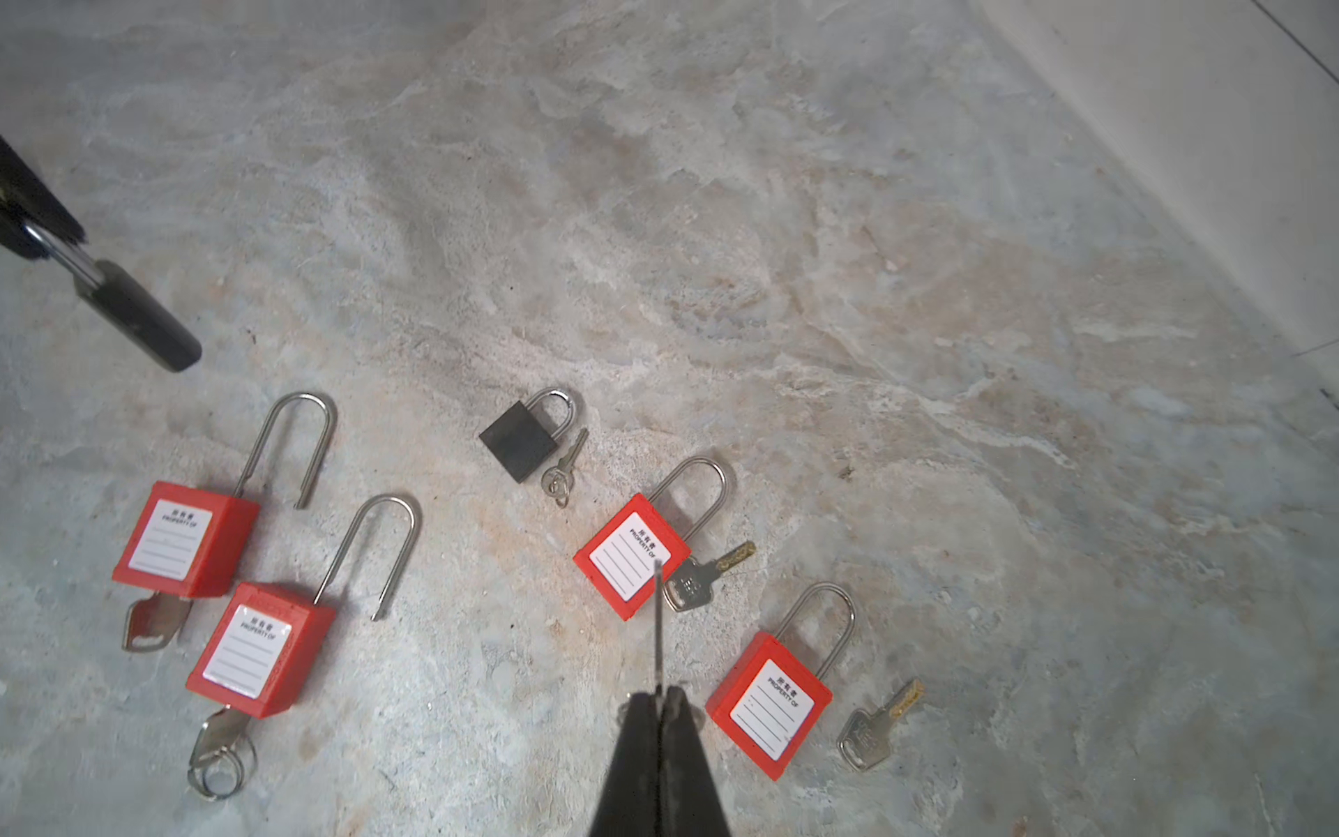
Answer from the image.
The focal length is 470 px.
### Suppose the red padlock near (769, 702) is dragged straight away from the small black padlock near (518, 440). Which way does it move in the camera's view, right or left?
Right

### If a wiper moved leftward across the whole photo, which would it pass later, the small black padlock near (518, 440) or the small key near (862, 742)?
The small black padlock

